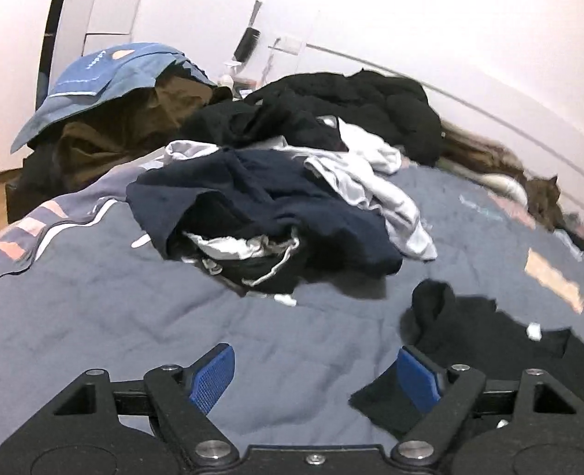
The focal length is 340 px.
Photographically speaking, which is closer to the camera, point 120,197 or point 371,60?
point 120,197

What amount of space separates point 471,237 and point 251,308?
0.568m

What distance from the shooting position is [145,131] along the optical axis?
711 millimetres

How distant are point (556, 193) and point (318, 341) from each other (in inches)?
58.62

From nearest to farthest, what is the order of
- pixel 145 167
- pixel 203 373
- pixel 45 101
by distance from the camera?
pixel 203 373 → pixel 145 167 → pixel 45 101

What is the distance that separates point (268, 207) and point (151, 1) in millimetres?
2004

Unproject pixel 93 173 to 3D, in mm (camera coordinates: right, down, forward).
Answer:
(-439, -148, 664)

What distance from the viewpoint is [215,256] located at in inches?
13.03

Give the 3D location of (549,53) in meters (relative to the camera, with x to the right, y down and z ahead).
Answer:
(1.240, -0.955, 1.168)

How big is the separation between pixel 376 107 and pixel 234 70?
83.8 centimetres

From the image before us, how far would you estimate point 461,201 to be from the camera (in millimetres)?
892

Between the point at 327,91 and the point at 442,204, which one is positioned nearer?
the point at 442,204

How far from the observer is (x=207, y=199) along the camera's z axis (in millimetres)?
330

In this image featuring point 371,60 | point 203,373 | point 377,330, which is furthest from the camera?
point 371,60

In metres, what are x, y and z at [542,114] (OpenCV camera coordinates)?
(1.204, -0.641, 1.286)

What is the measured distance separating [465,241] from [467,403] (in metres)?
0.652

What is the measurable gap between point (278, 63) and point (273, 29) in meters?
0.193

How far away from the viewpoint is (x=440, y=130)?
1150 mm

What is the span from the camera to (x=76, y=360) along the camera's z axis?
212mm

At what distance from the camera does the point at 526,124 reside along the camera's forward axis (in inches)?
52.26

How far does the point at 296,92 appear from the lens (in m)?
1.270

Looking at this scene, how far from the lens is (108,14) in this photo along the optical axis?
1.407 meters

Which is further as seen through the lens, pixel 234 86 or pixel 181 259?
pixel 234 86
